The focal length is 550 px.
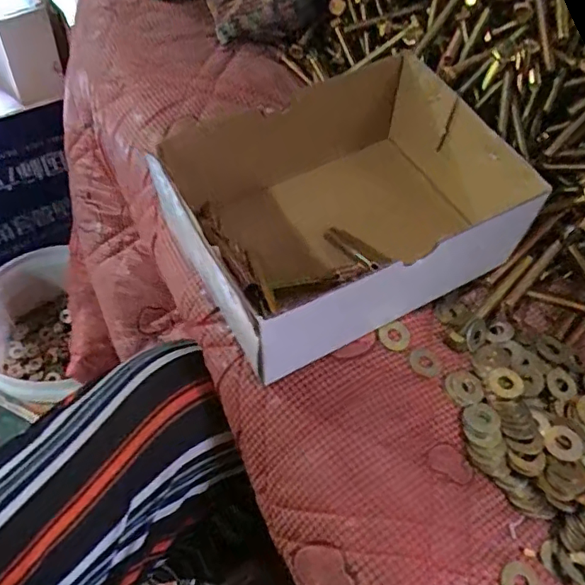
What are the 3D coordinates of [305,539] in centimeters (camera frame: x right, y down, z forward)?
(0.7, 12.5, 28.2)

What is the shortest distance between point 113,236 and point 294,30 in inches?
11.12

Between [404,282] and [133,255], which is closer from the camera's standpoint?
[404,282]

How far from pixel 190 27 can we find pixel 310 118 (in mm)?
205

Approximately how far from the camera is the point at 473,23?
391mm

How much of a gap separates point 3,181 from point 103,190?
0.23 meters

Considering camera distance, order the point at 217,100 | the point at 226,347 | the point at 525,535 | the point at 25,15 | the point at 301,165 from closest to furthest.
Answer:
1. the point at 525,535
2. the point at 226,347
3. the point at 301,165
4. the point at 217,100
5. the point at 25,15

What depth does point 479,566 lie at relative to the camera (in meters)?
0.26

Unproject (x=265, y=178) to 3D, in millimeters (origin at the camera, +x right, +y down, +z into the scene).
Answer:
(-18, -78, 378)

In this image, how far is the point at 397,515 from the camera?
0.27m

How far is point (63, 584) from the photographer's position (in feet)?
0.99

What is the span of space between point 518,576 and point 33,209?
79.0 centimetres

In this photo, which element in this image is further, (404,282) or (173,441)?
(173,441)

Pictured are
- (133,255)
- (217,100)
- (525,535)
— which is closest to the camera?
(525,535)

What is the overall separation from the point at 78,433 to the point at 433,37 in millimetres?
358

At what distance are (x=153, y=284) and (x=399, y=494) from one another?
39.2 cm

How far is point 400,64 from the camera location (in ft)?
1.18

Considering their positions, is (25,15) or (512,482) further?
(25,15)

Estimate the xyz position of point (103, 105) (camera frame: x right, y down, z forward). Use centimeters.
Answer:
(-16.2, -16.0, 47.6)

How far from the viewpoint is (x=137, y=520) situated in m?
0.32

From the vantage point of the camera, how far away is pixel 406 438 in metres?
0.29

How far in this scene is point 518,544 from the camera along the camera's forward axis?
0.27 metres

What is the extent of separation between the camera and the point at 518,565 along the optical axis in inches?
10.22
